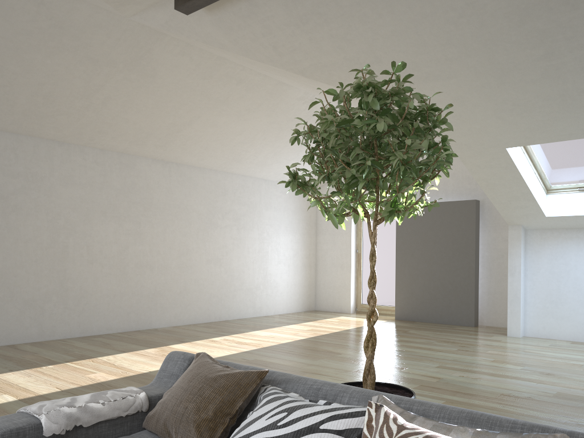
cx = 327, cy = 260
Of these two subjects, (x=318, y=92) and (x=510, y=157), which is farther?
(x=318, y=92)

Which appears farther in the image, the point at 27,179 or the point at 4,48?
the point at 27,179

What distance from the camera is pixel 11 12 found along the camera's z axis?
488 cm

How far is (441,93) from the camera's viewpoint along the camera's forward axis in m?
5.28

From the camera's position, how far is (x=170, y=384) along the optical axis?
239 cm

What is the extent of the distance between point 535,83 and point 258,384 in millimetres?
4219

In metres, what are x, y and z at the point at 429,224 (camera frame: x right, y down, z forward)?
(1.90, -0.68, 9.44)

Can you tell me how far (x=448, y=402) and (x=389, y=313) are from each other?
21.0 ft

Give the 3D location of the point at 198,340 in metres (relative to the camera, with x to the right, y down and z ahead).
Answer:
(-1.80, 1.12, 7.11)

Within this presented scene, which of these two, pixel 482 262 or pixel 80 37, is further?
pixel 482 262

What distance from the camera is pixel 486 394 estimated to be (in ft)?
14.5

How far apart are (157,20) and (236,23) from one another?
920mm

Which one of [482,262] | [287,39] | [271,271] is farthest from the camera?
[271,271]

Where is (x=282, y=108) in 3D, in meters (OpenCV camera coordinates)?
(-0.69, -2.38, 7.88)

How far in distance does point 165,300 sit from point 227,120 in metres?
3.12

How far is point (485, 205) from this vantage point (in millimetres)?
9109

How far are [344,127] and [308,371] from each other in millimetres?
3678

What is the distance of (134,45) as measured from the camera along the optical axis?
5.75 m

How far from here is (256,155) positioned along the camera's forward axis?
9.15 meters

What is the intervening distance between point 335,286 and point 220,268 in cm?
287

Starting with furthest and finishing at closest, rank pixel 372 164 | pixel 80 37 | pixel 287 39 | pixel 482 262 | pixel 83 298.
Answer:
pixel 482 262 → pixel 83 298 → pixel 80 37 → pixel 287 39 → pixel 372 164

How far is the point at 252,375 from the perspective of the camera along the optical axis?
1.99 metres

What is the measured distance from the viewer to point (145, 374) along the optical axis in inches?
198
